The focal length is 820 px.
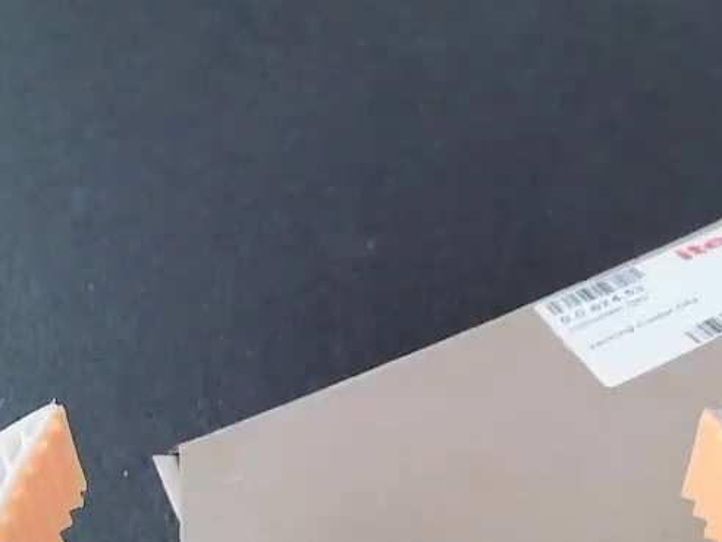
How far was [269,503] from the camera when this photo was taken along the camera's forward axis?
176 millimetres

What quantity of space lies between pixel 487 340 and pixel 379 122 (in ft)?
0.458

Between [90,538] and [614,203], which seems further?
[614,203]

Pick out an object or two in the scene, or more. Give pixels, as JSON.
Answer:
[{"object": "white label", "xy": [683, 297]}]

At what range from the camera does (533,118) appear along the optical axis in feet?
0.994

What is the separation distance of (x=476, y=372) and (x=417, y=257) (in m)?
0.108

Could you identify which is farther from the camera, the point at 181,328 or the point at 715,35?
the point at 715,35

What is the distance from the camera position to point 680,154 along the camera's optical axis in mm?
295

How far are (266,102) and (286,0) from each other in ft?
0.167

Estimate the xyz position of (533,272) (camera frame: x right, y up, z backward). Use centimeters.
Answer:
(6.1, 0.0, -28.5)

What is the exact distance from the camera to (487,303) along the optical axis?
0.283 m

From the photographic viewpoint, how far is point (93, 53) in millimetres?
325

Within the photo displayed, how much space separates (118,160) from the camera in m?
0.308

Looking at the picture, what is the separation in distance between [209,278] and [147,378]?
0.043 meters

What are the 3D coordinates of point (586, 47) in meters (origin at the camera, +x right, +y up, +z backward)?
(0.092, 0.093, -0.312)

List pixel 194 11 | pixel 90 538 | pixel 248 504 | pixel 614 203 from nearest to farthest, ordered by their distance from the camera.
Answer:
pixel 248 504
pixel 90 538
pixel 614 203
pixel 194 11

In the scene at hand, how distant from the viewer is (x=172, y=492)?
0.597ft

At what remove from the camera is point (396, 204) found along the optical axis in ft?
0.969
